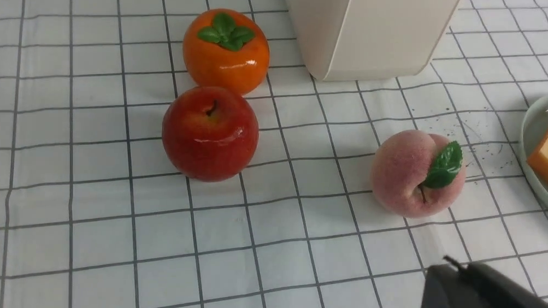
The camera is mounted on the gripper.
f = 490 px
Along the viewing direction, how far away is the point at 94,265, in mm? 369
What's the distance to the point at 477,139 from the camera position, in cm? 52
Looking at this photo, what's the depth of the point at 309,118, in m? 0.50
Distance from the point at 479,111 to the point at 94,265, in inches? 17
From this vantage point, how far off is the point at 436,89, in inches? 22
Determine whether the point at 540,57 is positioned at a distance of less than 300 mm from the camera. No
